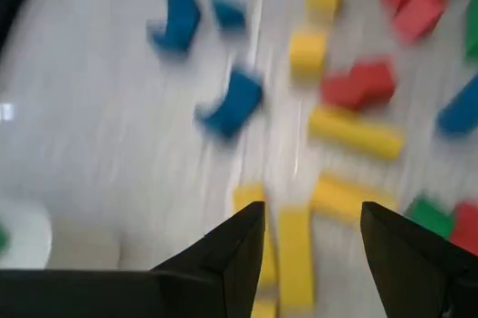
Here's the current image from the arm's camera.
**Question:** What gripper opening do I need for the yellow bar at [375, 138]?
**Answer:** 2.3 cm

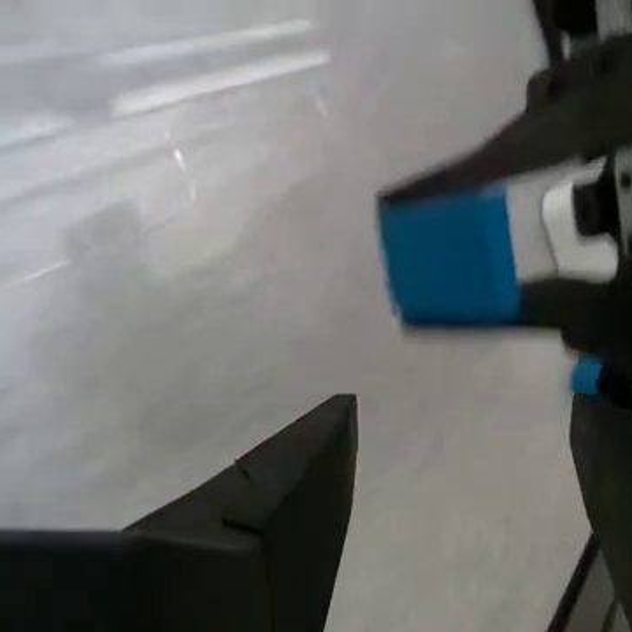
**Question:** What gripper opening do I need for the blue block at [446, 234]?
**Answer:** 3.3 cm

